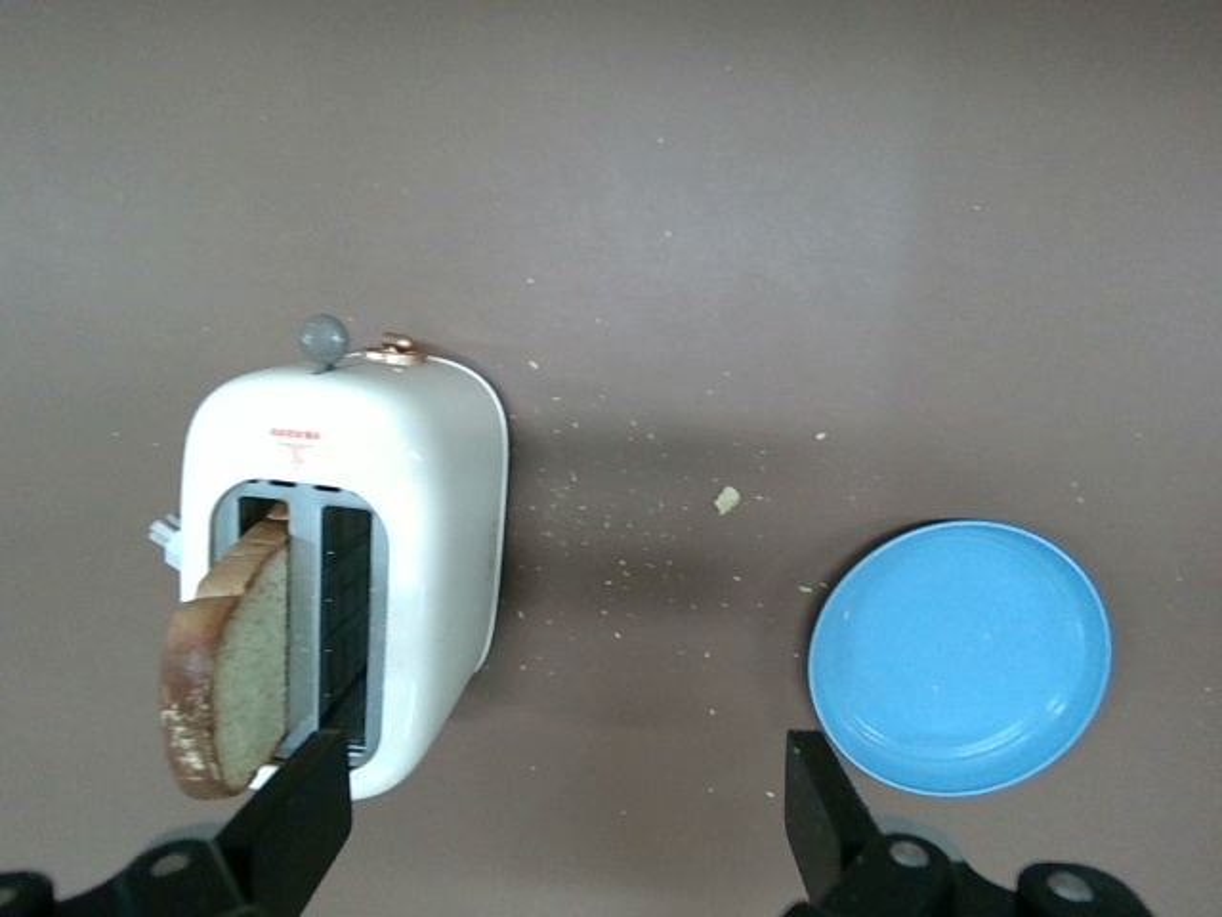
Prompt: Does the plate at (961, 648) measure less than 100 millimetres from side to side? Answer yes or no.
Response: No

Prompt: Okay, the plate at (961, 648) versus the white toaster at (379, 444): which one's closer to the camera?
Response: The white toaster

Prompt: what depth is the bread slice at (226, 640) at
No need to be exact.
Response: ~302 millimetres

